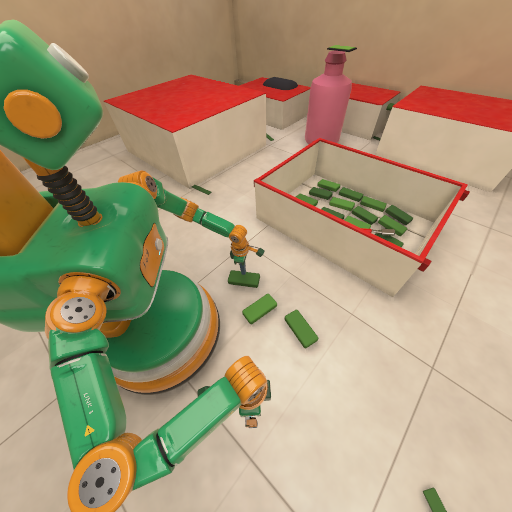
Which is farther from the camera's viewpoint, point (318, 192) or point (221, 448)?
point (318, 192)

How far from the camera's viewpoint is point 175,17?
2.003 m

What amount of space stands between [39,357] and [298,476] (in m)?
0.998

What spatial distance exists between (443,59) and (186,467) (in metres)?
2.596

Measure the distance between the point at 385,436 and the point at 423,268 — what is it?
550 millimetres

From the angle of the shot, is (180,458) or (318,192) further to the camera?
(318,192)

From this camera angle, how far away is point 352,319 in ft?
3.017

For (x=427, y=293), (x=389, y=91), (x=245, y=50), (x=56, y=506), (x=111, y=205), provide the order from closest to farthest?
(x=111, y=205), (x=56, y=506), (x=427, y=293), (x=389, y=91), (x=245, y=50)

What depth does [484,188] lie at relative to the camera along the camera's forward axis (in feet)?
4.559

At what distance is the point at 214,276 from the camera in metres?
1.079

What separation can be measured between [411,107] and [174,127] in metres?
1.438

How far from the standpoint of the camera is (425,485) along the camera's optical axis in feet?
2.032

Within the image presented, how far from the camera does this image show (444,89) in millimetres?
1600

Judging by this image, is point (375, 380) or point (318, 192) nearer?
point (375, 380)

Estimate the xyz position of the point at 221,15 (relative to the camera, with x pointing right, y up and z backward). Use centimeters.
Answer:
(-34.0, 237.0, -226.8)

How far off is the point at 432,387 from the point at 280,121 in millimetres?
2065

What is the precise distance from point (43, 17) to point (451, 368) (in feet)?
9.521

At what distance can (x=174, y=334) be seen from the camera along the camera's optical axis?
706 millimetres

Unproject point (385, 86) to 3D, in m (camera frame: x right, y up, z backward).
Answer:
(1.045, 1.368, -1.857)

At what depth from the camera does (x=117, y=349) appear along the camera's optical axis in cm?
68.4

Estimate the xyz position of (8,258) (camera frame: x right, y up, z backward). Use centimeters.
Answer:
(-41.9, -0.4, -39.0)

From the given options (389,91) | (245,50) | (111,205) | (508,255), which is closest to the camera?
(111,205)

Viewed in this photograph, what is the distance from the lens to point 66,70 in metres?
0.286
